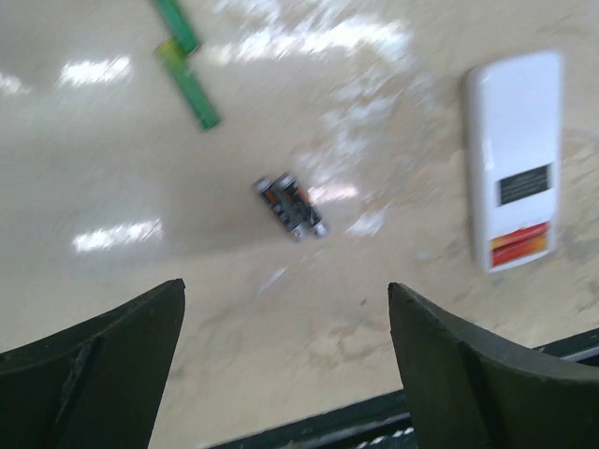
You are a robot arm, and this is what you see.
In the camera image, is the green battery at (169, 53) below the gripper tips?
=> No
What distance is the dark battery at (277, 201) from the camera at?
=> 205 millimetres
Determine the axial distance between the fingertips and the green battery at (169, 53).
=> 93 millimetres
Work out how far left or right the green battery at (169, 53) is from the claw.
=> Left 55 millimetres
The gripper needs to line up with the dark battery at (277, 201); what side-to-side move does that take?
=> Left 7 millimetres
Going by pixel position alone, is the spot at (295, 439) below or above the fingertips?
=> Below
